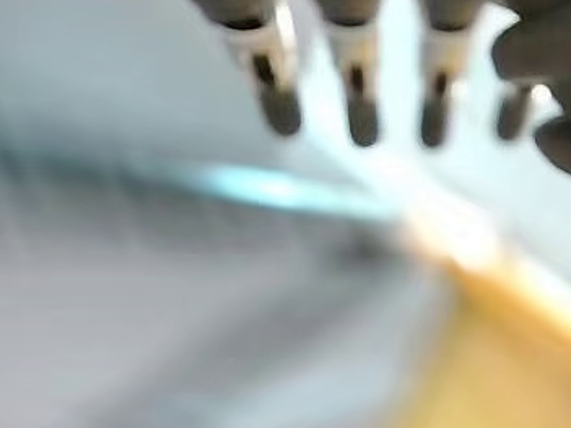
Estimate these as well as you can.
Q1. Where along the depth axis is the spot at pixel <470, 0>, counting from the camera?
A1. around 11.1 centimetres

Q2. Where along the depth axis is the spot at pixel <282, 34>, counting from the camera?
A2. around 15.3 centimetres

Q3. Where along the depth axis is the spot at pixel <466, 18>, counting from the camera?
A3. around 11.8 centimetres

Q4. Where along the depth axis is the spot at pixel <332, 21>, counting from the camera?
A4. around 13.0 centimetres

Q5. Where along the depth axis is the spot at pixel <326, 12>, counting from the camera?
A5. around 12.3 centimetres

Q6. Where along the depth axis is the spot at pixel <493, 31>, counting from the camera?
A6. around 12.3 centimetres

